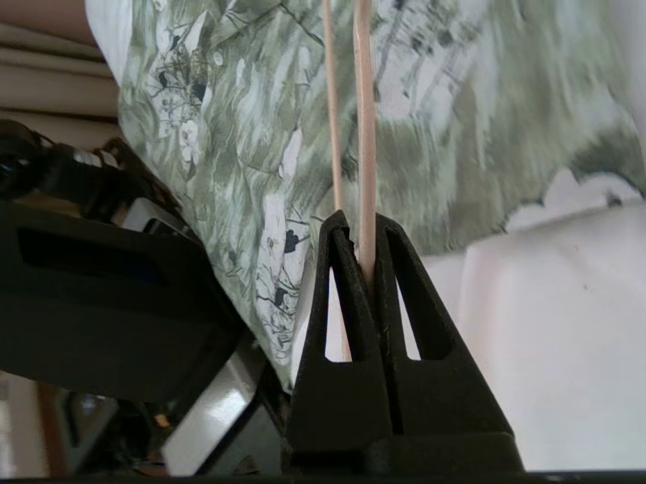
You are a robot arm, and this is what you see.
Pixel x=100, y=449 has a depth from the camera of 50.4 cm.
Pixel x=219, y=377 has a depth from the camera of 43.8 cm.
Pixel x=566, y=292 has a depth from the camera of 16.5 cm.
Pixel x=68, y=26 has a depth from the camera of 106.0 cm.
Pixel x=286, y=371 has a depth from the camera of 34.6 cm.
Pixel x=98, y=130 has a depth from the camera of 115.0 cm.
